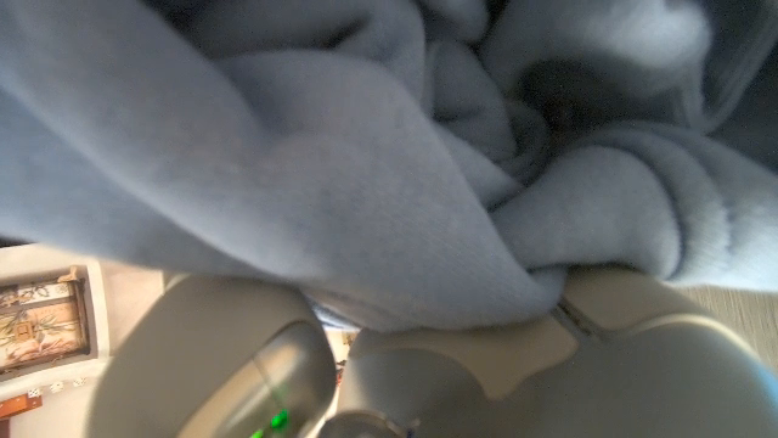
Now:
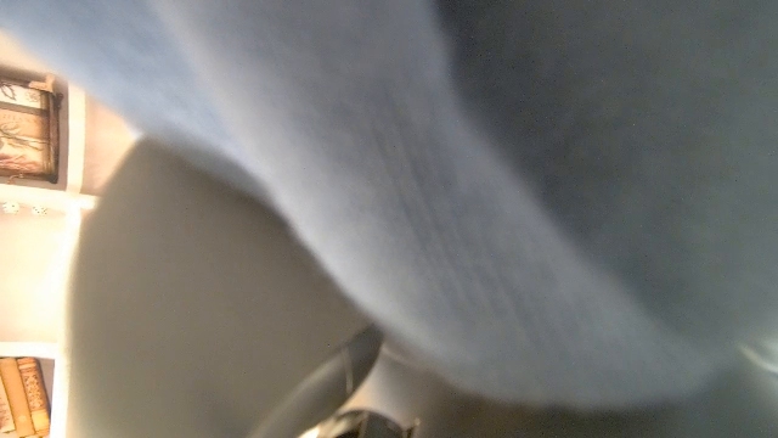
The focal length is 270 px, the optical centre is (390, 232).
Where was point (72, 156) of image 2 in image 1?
[98, 326]
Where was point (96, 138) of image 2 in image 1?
[115, 304]
